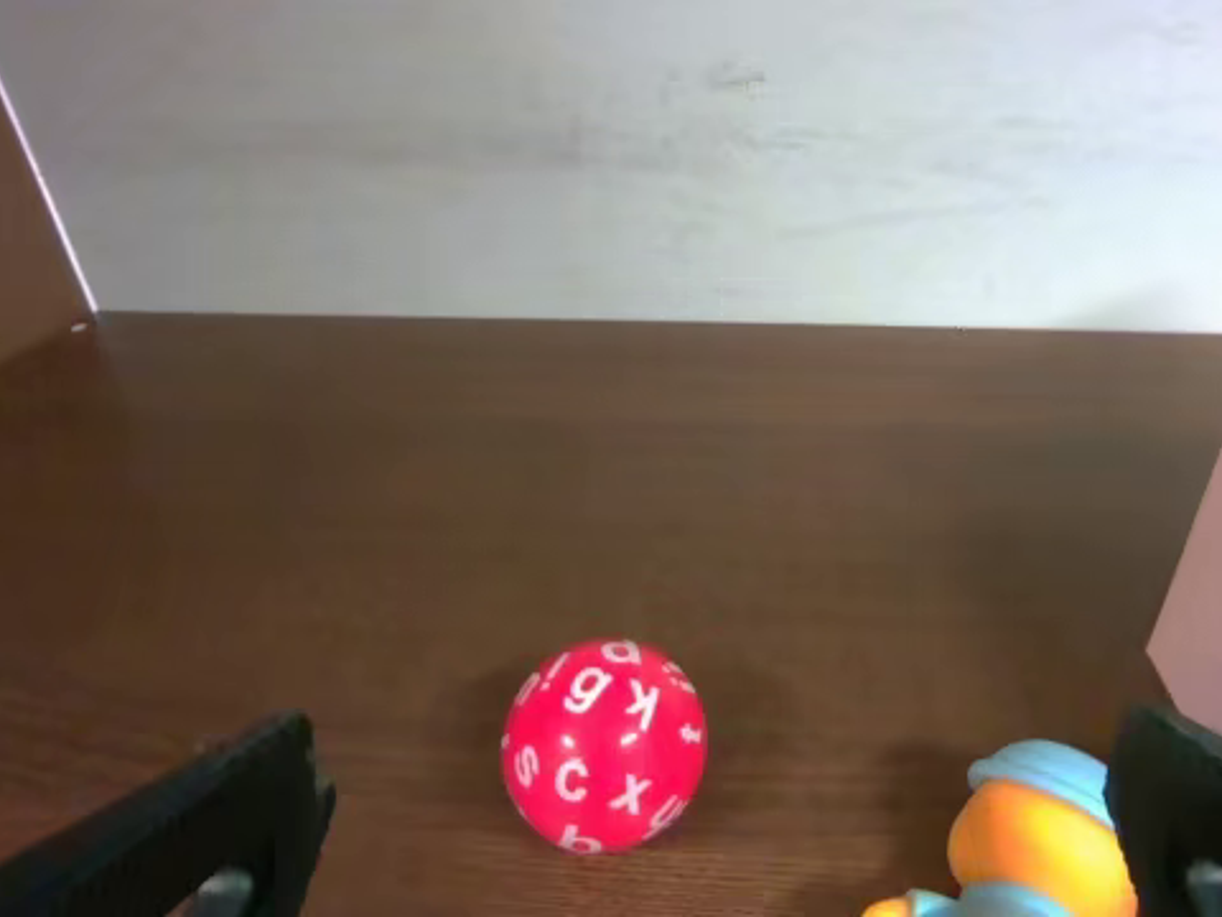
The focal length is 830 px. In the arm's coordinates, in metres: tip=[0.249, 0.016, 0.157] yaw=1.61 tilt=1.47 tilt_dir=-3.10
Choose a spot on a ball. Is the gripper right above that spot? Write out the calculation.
Ball: pixel (607, 722)
Where the gripper would land: below the picture
Offset right in the picture ≈ -0.032 m
Offset up in the picture ≈ 0.093 m
Picture right, in the arm's axes = (cos(yaw), sin(yaw)) = (cos(1.61), sin(1.61)) = (-0.039, 0.999)
Picture up, in the arm's axes = (-sin(yaw), cos(yaw)) = (-0.999, -0.039)
Move = offset right × picture right + offset up × picture up = -0.032 × (-0.039, 0.999) + 0.093 × (-0.999, -0.039) = (-0.092, -0.036) m
Target = tip + move = (0.249, 0.016) + (-0.092, -0.036) = (0.157, -0.020) m
Distance to move = √((-0.092)² + (-0.036)²) = 0.099 m
Lined up (within 0.02 m)? 0.099 ≥ 0.02, so no
